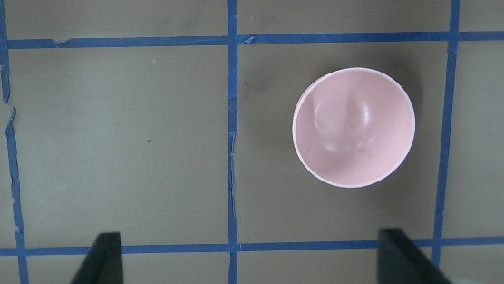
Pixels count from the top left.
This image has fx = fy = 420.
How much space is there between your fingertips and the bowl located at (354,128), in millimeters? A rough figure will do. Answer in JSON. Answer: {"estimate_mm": 329}
